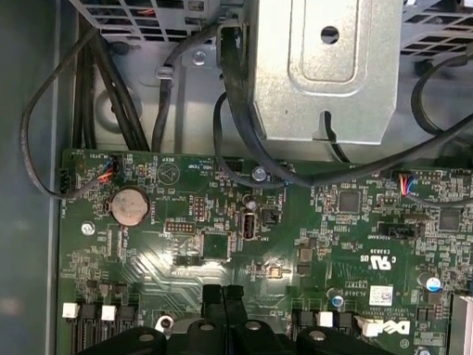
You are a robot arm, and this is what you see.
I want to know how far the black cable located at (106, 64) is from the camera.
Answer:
20.7 centimetres
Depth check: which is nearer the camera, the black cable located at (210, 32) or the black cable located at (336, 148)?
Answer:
the black cable located at (210, 32)
